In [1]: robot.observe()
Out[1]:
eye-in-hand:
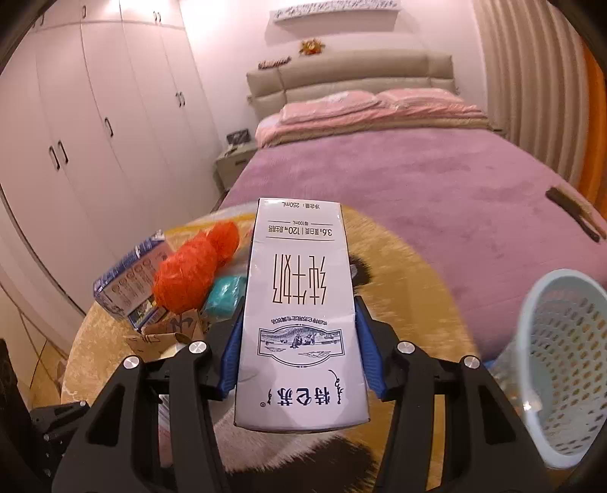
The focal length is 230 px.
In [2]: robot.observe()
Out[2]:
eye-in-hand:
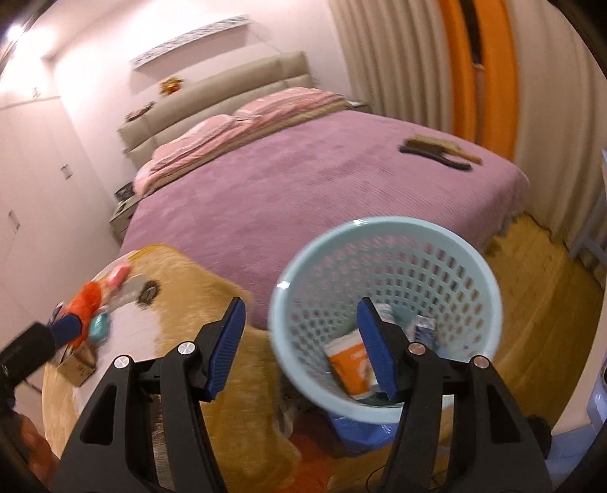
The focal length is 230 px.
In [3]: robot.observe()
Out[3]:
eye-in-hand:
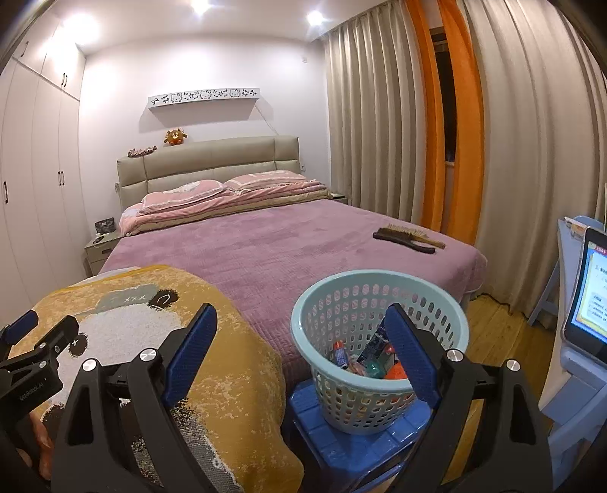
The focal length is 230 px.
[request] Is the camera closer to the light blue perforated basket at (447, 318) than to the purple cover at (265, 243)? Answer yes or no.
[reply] yes
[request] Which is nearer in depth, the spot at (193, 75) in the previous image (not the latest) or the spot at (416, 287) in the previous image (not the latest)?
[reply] the spot at (416, 287) in the previous image (not the latest)
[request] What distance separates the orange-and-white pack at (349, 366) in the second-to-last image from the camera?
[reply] approximately 33.8 centimetres
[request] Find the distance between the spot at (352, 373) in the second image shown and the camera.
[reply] approximately 33.6 centimetres
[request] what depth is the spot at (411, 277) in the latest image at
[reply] approximately 39.6 centimetres
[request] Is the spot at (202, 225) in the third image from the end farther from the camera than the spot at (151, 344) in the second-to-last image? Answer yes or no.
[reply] yes
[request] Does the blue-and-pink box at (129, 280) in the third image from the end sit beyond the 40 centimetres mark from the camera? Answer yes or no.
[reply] no
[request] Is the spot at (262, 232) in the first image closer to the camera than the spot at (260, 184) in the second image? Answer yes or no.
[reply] yes
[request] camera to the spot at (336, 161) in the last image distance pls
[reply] approximately 260.0 centimetres
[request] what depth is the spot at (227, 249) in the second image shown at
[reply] approximately 64.5 centimetres
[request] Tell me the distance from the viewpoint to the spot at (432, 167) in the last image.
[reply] approximately 155.4 centimetres
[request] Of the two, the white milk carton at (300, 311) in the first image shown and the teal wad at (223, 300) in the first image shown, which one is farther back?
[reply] the teal wad
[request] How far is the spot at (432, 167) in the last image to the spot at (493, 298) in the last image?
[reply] approximately 111.7 centimetres
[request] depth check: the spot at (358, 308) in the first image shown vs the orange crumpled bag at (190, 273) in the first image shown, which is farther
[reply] the orange crumpled bag at (190, 273) in the first image shown
